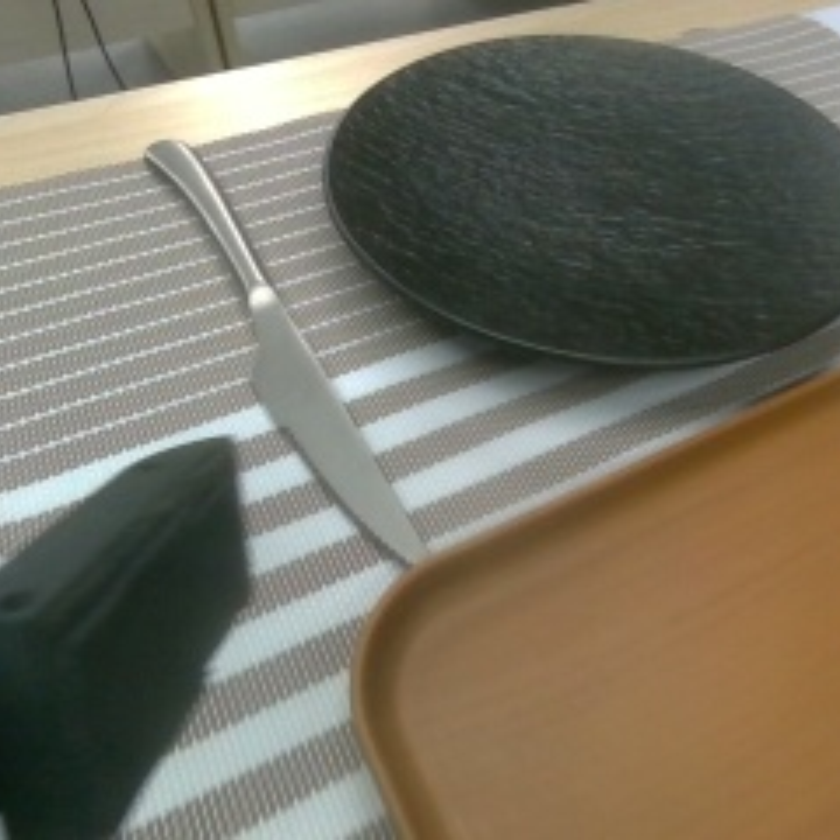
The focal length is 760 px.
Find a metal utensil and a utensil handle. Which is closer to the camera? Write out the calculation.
Metal utensil: at (288, 379), depth ≈ 23.9 cm
Utensil handle: at (176, 162), depth ≈ 30.1 cm
Compare the depths: 23.9 < 30.1
Answer: metal utensil
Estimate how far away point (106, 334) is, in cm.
24.8
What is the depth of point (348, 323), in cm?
25.8
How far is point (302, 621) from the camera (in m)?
0.19
